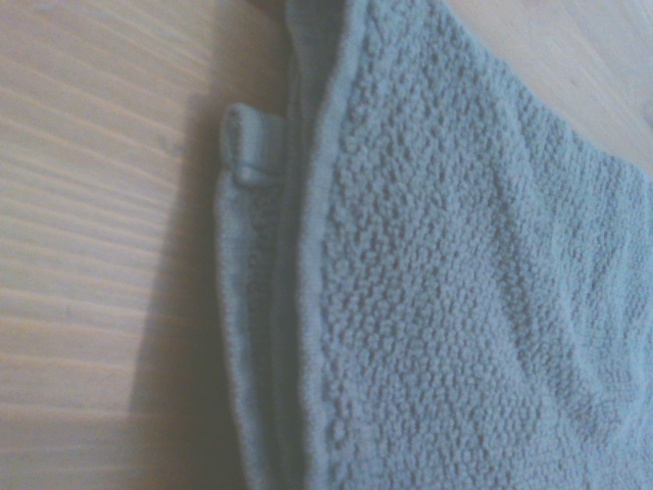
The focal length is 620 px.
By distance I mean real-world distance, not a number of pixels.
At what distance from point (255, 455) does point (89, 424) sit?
33mm

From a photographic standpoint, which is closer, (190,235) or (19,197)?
(19,197)

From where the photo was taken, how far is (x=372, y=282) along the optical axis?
0.469 feet

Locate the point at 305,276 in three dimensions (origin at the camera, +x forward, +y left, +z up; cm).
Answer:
(12.8, 0.4, -0.6)

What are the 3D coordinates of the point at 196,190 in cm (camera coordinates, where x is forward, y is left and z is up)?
(12.7, 2.7, 1.1)

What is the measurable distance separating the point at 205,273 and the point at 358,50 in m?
0.060

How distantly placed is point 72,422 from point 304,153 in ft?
0.226

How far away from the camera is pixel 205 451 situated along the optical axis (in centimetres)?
12.7

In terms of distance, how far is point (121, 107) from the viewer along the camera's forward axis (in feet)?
0.379

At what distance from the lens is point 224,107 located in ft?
0.439

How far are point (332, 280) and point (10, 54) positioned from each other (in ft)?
0.240

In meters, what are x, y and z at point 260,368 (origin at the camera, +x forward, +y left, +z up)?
(0.127, 0.013, -0.025)

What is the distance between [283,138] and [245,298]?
0.119ft

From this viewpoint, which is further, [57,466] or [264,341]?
[264,341]

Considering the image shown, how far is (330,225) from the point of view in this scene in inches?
5.29

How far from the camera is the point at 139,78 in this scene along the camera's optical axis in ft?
0.388

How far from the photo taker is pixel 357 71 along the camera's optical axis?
0.139 m

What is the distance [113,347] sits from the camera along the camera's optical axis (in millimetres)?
113

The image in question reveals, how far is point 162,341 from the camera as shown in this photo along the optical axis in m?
0.120
